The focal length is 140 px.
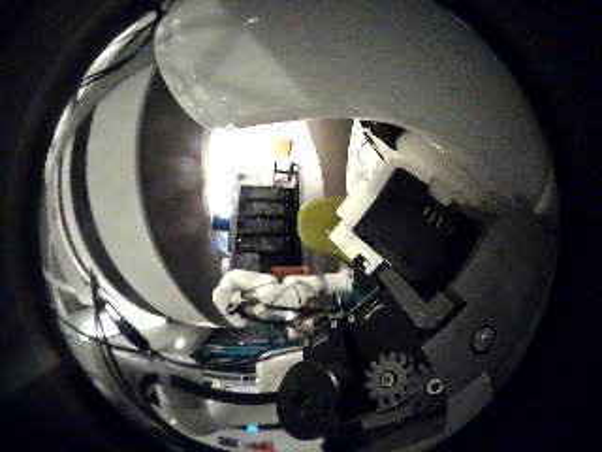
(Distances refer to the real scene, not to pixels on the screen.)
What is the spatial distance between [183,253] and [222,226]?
1769mm

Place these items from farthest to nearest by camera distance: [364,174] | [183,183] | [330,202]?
[183,183] > [330,202] > [364,174]

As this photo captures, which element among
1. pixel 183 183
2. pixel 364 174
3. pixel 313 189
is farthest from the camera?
pixel 313 189

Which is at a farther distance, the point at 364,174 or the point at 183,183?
the point at 183,183

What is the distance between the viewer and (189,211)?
205.4cm

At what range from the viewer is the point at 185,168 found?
174.2 cm

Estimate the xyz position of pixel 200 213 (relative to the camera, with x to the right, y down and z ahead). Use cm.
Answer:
(-194.2, -16.8, 246.9)

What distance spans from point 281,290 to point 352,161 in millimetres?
593

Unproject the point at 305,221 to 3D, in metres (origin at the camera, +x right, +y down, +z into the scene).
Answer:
(0.054, -0.008, 1.129)

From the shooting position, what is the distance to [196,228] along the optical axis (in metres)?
2.36

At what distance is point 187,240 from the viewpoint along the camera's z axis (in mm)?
2029

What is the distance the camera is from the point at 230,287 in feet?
1.69

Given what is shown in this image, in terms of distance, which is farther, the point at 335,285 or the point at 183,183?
the point at 183,183

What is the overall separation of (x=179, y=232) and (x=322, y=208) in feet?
7.11

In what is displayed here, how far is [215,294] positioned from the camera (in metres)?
0.45

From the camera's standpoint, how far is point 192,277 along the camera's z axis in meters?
2.15

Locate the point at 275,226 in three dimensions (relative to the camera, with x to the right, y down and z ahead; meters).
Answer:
(-0.651, 0.130, 3.956)

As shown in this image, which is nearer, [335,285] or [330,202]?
[335,285]

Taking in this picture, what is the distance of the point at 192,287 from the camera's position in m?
2.12

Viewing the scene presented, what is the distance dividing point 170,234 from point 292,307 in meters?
2.08

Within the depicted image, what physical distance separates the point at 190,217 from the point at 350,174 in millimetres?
2620

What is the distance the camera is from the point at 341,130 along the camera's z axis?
2181 millimetres

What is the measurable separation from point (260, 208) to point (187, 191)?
2072 millimetres
